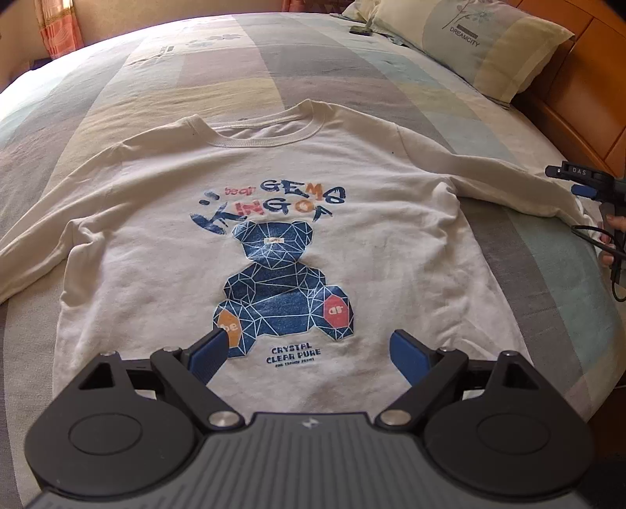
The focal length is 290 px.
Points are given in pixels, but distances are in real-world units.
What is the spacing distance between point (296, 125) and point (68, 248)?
0.30m

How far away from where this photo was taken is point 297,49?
1.804 ft

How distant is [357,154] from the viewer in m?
0.32

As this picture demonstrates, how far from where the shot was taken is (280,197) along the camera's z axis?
0.894ft

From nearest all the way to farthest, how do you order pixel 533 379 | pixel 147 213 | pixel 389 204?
pixel 533 379 → pixel 147 213 → pixel 389 204

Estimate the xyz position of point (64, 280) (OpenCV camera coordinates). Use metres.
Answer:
(-0.207, 0.013, 0.181)

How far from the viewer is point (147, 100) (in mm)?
368

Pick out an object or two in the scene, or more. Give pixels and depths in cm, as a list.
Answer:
- white long-sleeved sweatshirt (156, 243): 22.9 cm

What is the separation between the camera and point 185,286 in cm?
21.1

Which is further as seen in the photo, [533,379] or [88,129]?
[88,129]

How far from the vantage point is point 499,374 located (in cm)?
7.2

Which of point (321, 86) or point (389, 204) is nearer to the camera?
point (389, 204)

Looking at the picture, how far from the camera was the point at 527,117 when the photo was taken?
58.6 cm

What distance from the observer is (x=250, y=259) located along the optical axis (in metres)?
0.23

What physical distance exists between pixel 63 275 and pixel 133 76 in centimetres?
48.6

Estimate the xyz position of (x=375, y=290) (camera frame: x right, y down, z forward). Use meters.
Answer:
(0.051, 0.020, 0.227)

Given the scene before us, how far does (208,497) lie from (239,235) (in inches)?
8.66

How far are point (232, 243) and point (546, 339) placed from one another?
0.33 m
